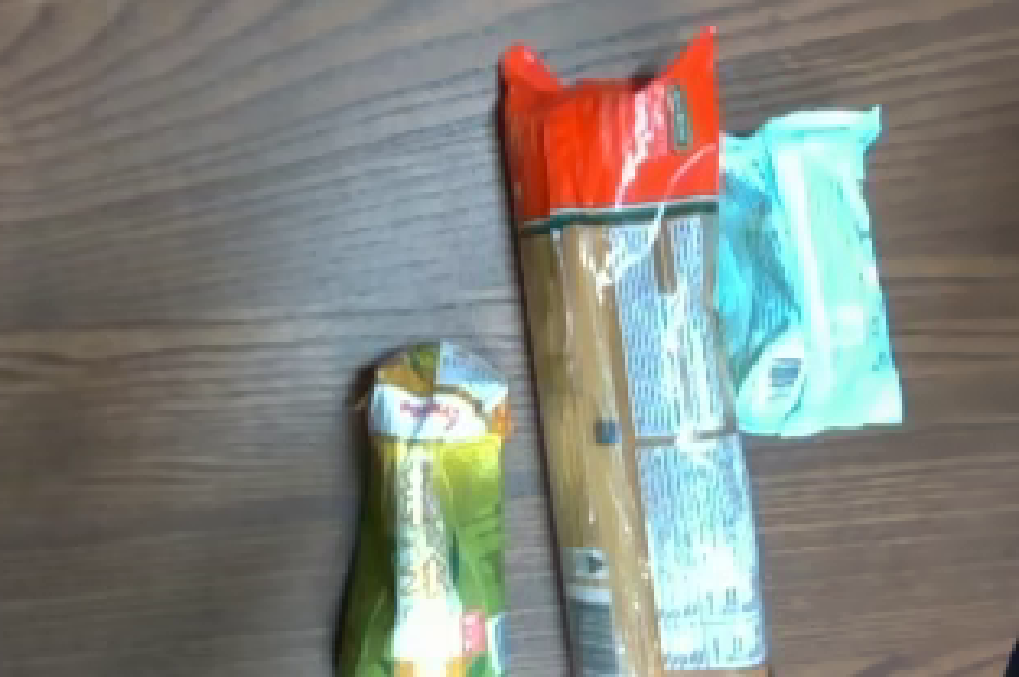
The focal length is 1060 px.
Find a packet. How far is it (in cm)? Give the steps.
Location: (610, 141)
Endpoints: (547, 468), (741, 445)
Size in the image = √((741 - 547)² + (468 - 445)²) = 195 px
True size ≈ 6.9 cm
Distance from the camera = focal length · true size / size in the image = 1060 · 6.9 / 195 = 37.5 cm
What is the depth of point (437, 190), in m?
0.410
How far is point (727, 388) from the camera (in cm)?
37.3
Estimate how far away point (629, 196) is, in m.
0.368
